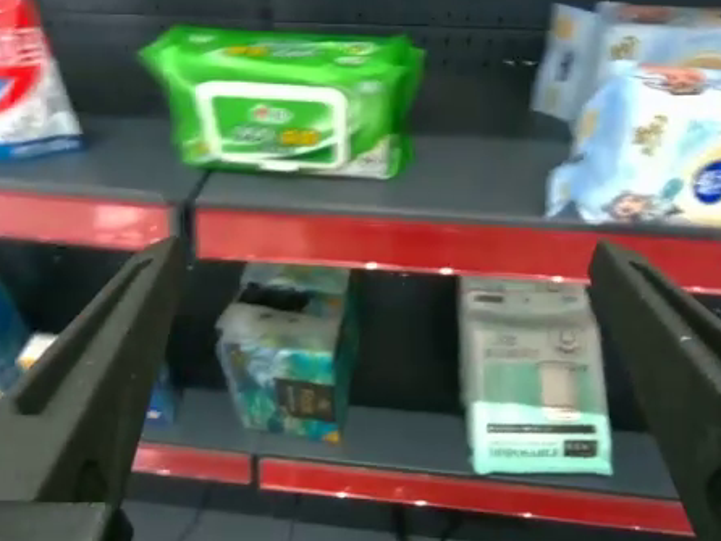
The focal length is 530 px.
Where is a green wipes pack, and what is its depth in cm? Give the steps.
Location: (291, 100)
Edge pixels: (168, 96), (408, 108)
Apparent span = sqrt((408 - 168)**2 + (108 - 96)**2) = 240 px
Real span ~ 18.6 cm
Distance = focal length * real span / apparent span = 530 * 18.6 / 240 = 41.1 cm
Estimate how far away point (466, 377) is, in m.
0.700
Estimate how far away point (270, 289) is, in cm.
63.1
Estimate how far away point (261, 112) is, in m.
0.401
